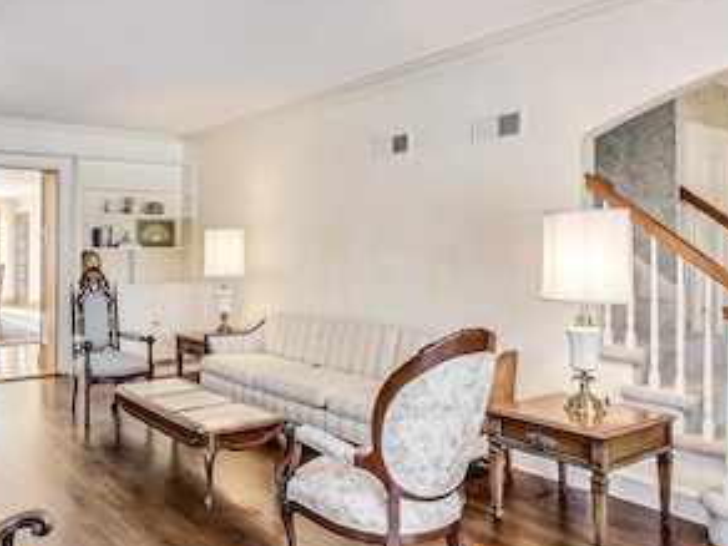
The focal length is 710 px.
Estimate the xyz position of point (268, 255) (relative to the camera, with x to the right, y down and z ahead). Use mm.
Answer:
(-958, -161, 6812)

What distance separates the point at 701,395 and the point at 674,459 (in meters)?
0.42

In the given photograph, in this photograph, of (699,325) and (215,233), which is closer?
(699,325)

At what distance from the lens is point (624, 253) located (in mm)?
3616

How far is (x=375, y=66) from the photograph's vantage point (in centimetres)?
528

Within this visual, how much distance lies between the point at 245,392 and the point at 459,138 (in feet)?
7.61

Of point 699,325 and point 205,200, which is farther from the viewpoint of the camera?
point 205,200

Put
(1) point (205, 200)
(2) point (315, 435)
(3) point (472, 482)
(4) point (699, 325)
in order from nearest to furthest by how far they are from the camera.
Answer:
(2) point (315, 435) < (3) point (472, 482) < (4) point (699, 325) < (1) point (205, 200)

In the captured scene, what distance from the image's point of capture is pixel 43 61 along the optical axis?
4.73 m

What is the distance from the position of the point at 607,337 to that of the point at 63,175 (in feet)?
18.0

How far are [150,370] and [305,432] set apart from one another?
9.63 ft

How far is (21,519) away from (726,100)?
253 inches

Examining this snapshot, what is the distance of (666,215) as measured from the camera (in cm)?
591

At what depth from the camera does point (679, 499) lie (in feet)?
12.9

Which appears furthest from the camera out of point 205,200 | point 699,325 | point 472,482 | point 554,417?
point 205,200

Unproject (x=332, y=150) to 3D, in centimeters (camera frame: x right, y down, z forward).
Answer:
(-31, -101, 614)

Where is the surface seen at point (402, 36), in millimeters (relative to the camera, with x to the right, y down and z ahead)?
(182, -1444, 4645)

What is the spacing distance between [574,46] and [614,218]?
138 centimetres

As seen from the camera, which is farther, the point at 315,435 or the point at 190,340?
the point at 190,340

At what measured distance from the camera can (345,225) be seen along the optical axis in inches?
234

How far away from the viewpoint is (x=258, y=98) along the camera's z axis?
6.21 metres

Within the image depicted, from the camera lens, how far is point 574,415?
3583 mm

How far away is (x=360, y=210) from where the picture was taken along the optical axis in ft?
19.1
